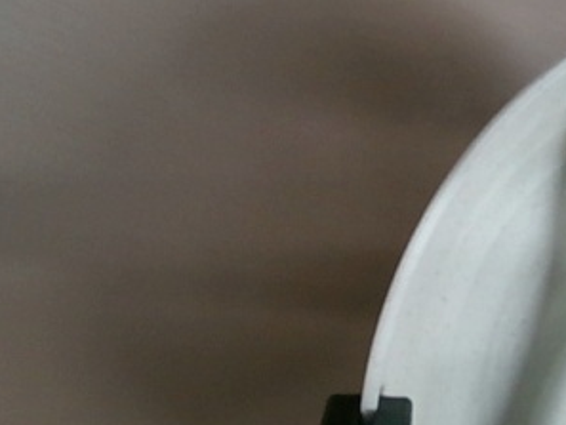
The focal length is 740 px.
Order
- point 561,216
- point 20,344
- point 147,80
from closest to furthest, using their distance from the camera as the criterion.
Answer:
point 561,216, point 147,80, point 20,344

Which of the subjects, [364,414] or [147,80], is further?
[147,80]

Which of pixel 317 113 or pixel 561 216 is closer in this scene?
pixel 561 216

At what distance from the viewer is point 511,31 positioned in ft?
0.975

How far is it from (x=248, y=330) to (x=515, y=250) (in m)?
0.165

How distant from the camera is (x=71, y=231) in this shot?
0.994 feet

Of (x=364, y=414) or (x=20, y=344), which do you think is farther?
(x=20, y=344)

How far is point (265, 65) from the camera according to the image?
0.293 metres

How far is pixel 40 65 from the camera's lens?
28.6 centimetres

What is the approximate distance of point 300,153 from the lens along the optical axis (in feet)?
0.993

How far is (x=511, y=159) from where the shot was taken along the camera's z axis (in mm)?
168

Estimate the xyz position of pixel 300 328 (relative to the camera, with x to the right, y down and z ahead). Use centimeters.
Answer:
(0.8, 5.0, 32.1)

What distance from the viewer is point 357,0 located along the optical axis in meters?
0.289

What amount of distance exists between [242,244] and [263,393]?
68mm

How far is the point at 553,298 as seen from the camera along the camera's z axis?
18.0 centimetres

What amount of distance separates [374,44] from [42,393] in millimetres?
193

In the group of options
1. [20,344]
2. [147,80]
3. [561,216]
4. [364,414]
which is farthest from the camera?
[20,344]

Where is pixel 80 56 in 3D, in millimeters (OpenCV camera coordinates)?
(-73, -58, 287)

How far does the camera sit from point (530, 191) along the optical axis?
0.566 ft

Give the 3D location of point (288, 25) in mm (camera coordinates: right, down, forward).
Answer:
(3, -73, 290)

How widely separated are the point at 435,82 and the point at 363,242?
0.243ft

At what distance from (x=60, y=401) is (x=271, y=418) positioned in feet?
0.282

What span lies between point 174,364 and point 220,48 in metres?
0.131
